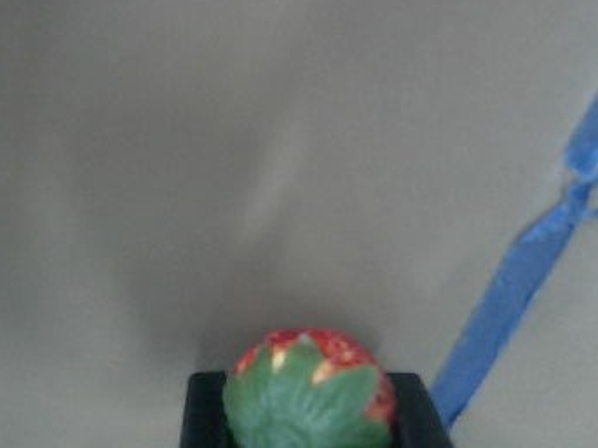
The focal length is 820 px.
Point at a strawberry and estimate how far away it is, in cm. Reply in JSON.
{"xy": [309, 400], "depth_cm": 12.8}
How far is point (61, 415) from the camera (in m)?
0.156
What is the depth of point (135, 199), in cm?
12.8
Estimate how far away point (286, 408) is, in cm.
12.8
